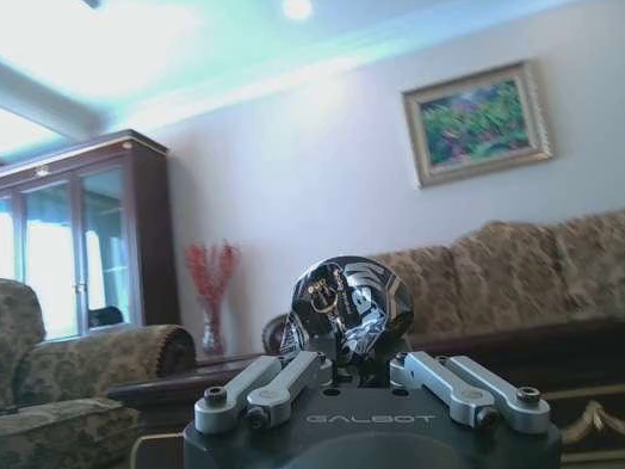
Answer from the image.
Which one is deeper in the image, point column 288, row 197 or point column 531, row 185?
(A) point column 288, row 197
(B) point column 531, row 185
Answer:
A
So how far away from us is point column 113, row 1 in this picture?
(A) 8.9ft
(B) 6.1ft
Answer:
A
Compute the depth of point column 323, row 99 in camera coordinates.
(A) 30.3ft
(B) 10.8ft
(C) 18.1ft
Answer:
B
What is the direct line distance between point column 492, row 87 and point column 97, row 272?
(A) 26.4ft
(B) 9.4ft
(C) 15.7ft
Answer:
B
Please report the distance between the lens and point column 97, row 272.
(A) 5.1ft
(B) 10.5ft
(C) 44.8ft
(D) 21.7ft
Answer:
B
